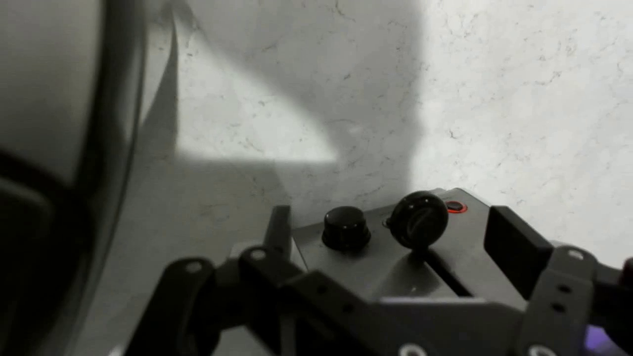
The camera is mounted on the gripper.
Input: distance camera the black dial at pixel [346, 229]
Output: approx. 21.1 cm
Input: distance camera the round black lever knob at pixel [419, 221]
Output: approx. 19.2 cm
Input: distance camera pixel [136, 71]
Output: approx. 19.6 cm
